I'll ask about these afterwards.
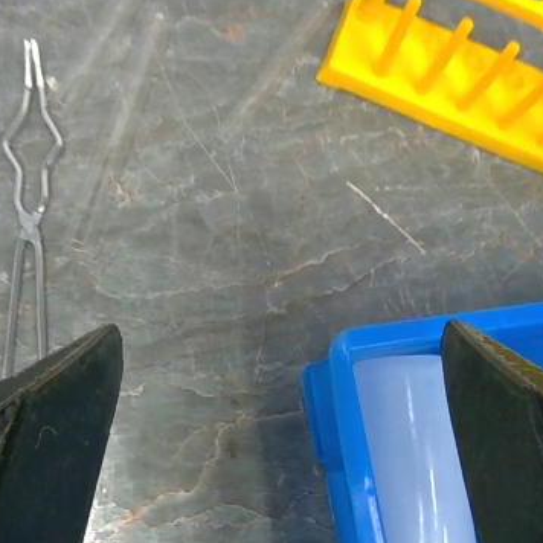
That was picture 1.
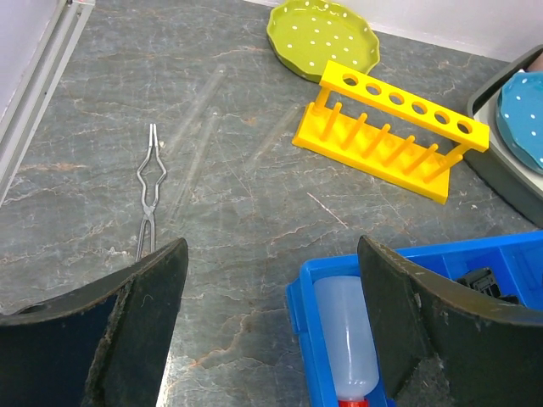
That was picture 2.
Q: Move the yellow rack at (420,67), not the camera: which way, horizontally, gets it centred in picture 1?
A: left
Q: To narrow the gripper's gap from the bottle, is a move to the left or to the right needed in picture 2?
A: right
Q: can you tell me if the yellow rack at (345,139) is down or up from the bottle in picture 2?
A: up
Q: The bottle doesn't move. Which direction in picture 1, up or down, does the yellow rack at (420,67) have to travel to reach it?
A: down
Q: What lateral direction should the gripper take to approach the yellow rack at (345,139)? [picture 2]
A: right
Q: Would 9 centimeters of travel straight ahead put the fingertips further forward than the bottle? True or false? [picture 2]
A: true
